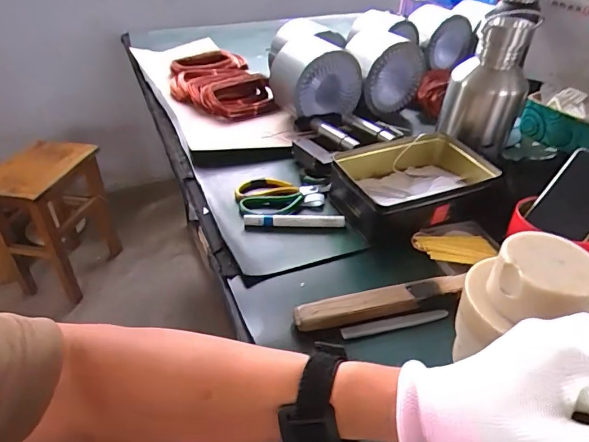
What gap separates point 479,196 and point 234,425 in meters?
0.500

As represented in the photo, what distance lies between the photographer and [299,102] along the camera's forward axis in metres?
0.889

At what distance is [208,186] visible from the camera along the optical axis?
0.732 metres

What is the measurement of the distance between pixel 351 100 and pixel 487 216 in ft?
1.254

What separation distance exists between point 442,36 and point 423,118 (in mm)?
265

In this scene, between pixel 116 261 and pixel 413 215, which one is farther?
pixel 116 261

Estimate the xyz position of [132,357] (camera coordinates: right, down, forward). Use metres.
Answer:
(-0.112, 0.094, 0.306)

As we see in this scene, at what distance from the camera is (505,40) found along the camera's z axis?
0.694 meters

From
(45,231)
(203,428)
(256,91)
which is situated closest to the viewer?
(203,428)

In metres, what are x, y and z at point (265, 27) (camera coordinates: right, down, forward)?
(-0.102, -0.671, 1.534)

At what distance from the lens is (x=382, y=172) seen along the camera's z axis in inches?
28.77

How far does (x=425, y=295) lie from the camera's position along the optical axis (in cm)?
52.3

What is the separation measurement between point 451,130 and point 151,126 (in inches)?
54.65

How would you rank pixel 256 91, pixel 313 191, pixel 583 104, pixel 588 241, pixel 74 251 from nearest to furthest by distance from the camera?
pixel 588 241 < pixel 313 191 < pixel 583 104 < pixel 256 91 < pixel 74 251

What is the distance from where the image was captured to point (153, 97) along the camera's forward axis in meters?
1.050

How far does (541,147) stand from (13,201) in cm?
137.7

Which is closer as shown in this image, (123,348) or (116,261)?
(123,348)

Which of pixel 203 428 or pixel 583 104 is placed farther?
pixel 583 104

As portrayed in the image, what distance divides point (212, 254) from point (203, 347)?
288mm

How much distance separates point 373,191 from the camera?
27.06 inches

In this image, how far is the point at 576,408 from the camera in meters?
0.213

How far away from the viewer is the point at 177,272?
5.869 feet

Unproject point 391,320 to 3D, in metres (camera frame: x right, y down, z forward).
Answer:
(0.110, 0.113, 0.504)
